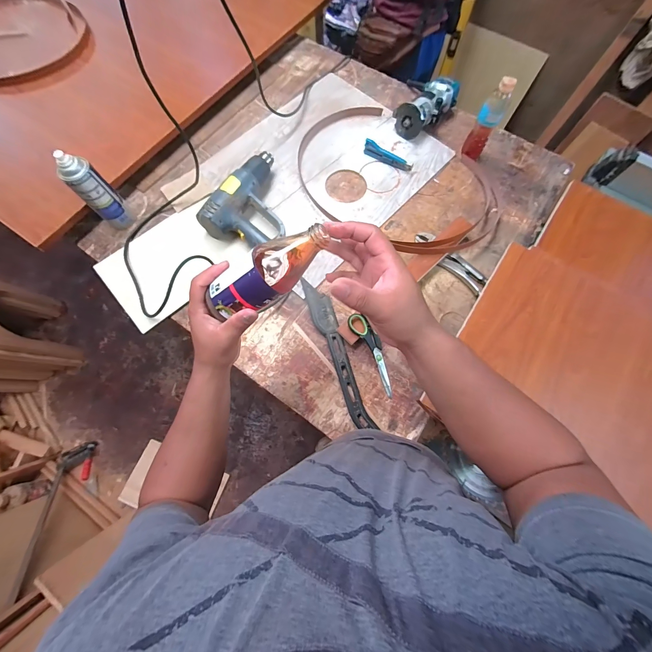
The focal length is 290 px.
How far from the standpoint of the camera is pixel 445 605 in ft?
0.58

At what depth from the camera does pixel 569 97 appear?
4.559ft

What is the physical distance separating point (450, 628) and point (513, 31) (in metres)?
2.13

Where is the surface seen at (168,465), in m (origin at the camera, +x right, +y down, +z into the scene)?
(-0.207, 0.183, 0.382)

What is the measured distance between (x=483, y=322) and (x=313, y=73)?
0.94 m

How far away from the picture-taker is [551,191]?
795 mm

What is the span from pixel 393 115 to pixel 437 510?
94.7 centimetres

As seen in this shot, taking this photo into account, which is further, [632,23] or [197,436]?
[632,23]

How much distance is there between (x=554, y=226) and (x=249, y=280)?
766 millimetres

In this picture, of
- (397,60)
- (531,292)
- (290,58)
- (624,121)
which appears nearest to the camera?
(531,292)

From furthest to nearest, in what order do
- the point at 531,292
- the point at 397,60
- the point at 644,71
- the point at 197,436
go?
1. the point at 644,71
2. the point at 397,60
3. the point at 531,292
4. the point at 197,436

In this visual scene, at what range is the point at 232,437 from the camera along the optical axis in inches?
54.20

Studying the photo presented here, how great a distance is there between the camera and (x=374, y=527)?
0.830ft

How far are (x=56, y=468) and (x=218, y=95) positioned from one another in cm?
161.6

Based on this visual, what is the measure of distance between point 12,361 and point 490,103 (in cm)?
188.7

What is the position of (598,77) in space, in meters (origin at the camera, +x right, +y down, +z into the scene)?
(1.187, -1.084, 1.268)

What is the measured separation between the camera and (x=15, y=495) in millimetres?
1124

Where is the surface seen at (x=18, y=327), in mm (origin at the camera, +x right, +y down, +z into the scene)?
(-1550, 9, 1467)

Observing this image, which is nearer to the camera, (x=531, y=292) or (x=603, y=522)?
(x=603, y=522)

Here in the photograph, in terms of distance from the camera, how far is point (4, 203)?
701 mm

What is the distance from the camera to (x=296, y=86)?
0.92 meters

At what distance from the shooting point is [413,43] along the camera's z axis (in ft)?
3.40

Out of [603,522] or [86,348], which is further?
[86,348]
